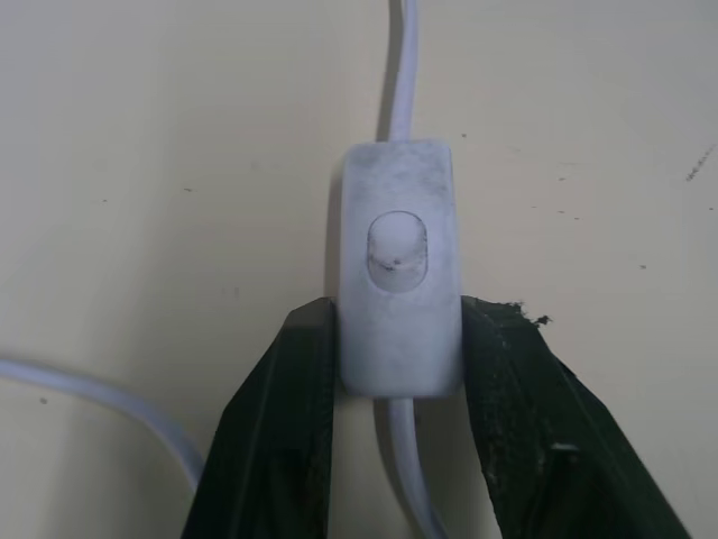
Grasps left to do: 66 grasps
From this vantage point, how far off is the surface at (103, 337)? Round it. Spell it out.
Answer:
Ten centimetres.
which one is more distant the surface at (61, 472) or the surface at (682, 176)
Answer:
The surface at (682, 176).
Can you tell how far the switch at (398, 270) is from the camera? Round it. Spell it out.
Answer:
Nine centimetres.
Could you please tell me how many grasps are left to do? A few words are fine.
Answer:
66 grasps
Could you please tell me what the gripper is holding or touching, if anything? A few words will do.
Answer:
A white inline cord switch
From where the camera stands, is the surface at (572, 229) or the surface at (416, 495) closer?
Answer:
The surface at (416, 495).
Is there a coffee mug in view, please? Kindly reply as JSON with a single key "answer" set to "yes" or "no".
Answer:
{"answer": "no"}
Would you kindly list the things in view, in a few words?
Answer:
White cord switch, white cable, dark gripper fingers, pale marked surface
